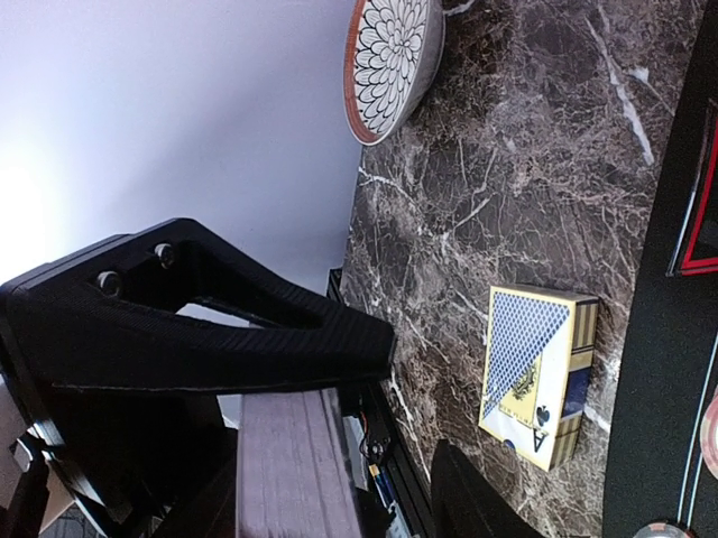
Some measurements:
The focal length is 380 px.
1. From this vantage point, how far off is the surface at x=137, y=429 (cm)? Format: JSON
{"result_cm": 9.7}
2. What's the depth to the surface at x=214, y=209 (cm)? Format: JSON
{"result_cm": 51.0}
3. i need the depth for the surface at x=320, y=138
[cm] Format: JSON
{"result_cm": 49.4}
